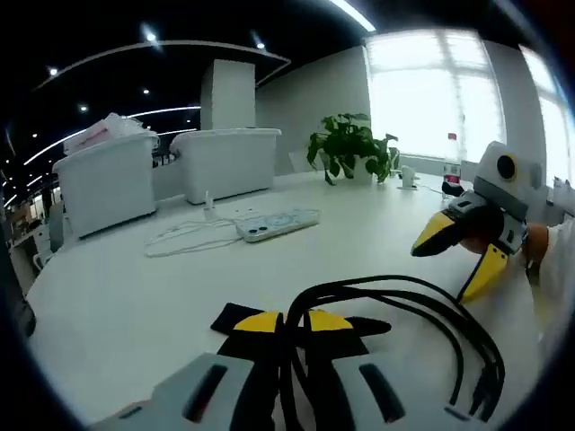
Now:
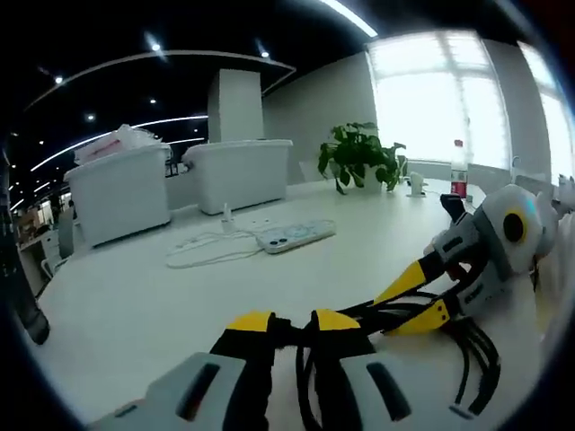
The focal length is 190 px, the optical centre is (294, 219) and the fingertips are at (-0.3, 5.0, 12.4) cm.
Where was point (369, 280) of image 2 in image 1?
[354, 271]
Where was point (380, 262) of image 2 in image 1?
[369, 253]
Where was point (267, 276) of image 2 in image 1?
[243, 264]
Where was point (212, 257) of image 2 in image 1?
[190, 245]
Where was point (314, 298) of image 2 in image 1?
[292, 288]
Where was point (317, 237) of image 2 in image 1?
[299, 226]
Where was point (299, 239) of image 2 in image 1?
[280, 227]
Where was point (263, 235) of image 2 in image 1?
[244, 223]
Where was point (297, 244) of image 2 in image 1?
[278, 233]
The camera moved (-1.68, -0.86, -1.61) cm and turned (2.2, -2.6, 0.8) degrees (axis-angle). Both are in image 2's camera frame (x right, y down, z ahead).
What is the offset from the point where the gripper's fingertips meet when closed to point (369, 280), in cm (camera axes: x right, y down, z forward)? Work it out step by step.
Same point in image 1: (354, 271)
Lens distortion: small
With the camera's turn undone = (354, 271) rotated by (-2.2, 2.6, -0.8) degrees = (365, 279)
Shift in x = 365 - 369 = -4 px, too small to triangulate
Estimated depth ≈ 22.0 cm
Right of the camera ≈ 9.6 cm
Down from the camera ≈ 7.8 cm
Offset = (right, down, depth) - fingertips = (9.6, 7.8, 22.0) - (-0.3, 5.0, 12.4) = (9.9, 2.8, 9.6) cm
Would closing now pinch that exact spot? no
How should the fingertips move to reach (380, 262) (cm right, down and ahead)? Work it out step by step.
Same point in image 1: (369, 253)
Lens distortion: small
With the camera's turn undone = (369, 253) rotated by (-2.2, 2.6, -0.8) degrees = (380, 260)
Shift in y = 260 - 262 = -2 px, too small to triangulate
Estimated depth ≈ 25.6 cm
Right of the camera ≈ 12.8 cm
Down from the camera ≈ 6.4 cm
Offset = (right, down, depth) - fingertips = (12.8, 6.4, 25.6) - (-0.3, 5.0, 12.4) = (13.1, 1.4, 13.2) cm
Would closing now pinch that exact spot? no
